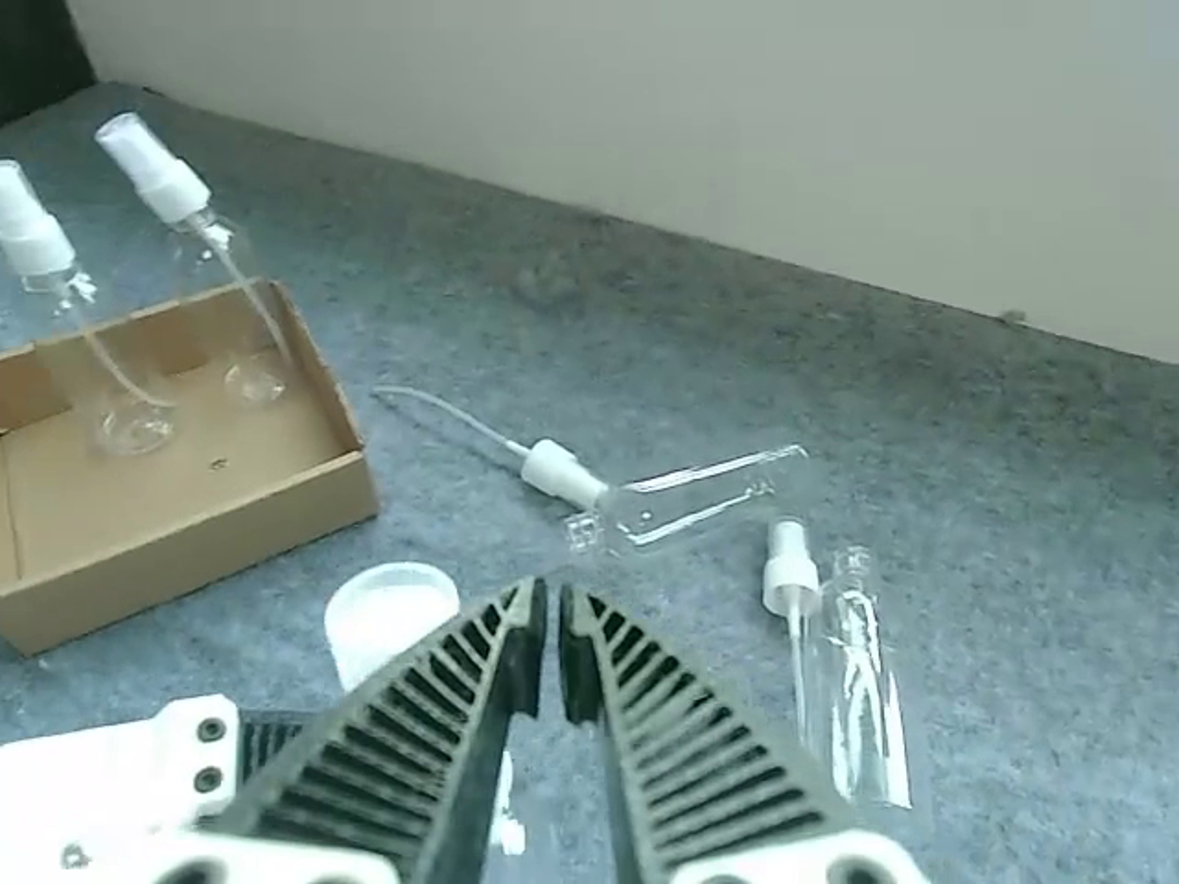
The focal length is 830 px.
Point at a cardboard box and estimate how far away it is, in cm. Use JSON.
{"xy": [76, 571], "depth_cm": 31.3}
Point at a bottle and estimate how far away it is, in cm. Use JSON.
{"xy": [244, 336], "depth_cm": 42.0}
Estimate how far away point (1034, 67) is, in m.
0.386
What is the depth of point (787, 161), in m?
0.470
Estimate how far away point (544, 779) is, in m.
0.305
